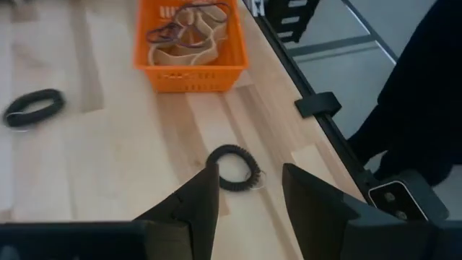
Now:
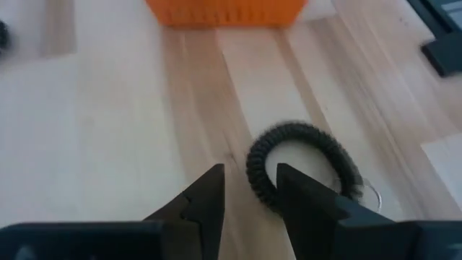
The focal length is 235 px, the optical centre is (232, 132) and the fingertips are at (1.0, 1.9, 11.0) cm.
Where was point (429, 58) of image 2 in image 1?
[297, 108]
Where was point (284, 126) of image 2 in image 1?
[224, 146]
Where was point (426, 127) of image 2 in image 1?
[294, 144]
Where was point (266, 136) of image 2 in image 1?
[215, 151]
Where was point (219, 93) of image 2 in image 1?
[190, 129]
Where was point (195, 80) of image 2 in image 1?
[176, 122]
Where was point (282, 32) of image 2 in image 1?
[222, 94]
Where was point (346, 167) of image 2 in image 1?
[252, 164]
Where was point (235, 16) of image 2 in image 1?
[197, 87]
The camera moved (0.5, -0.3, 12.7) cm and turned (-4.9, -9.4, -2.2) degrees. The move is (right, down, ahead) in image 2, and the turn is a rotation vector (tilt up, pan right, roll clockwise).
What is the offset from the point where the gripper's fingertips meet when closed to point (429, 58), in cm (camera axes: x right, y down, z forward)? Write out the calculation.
Same point in image 1: (297, 108)
Lens distortion: small
With the camera's turn undone = (297, 108) rotated by (4.9, 9.4, 2.2) degrees = (343, 89)
Disparity in x = 343 - 429 = -86 px
Pixels from centre = 343 - 232 = 111 px
Depth = (focal length × move right - pixels from centre × move ahead) / disparity = (235 × 0.5 - 111 × 12.7) / (-86) = (117.5 - 1409.7) / (-86) = -1292.2 / (-86) = 15.0 cm
Right of the camera ≈ 12.8 cm
Down from the camera ≈ -4.8 cm
Offset = (right, down, depth) - fingertips = (12.8, -4.8, 15.0) - (1.0, 1.9, 11.0) = (11.8, -6.7, 4.0) cm
Is that point where the fingertips would close? no
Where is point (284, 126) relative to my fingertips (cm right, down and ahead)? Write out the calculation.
Same point in image 1: (224, 146)
Lens distortion: small
With the camera's turn undone = (224, 146) rotated by (4.9, 9.4, 2.2) degrees = (263, 126)
Disparity in x = 263 - 284 = -21 px
Pixels from centre = 263 - 232 = 31 px
Depth = (focal length × move right - pixels from centre × move ahead) / disparity = (235 × 0.5 - 31 × 12.7) / (-21) = (117.5 - 393.7) / (-21) = -276.2 / (-21) = 13.2 cm
Right of the camera = (x - centre x) × depth / focal length = (284 - 232) × 13.2 / 235 = 2.9 cm
Down from the camera = (y - centre y) × depth / focal length = (126 - 132) × 13.2 / 235 = -0.3 cm
Offset = (right, down, depth) - fingertips = (2.9, -0.3, 13.2) - (1.0, 1.9, 11.0) = (1.9, -2.2, 2.2) cm
Is that point where the fingertips would close? no
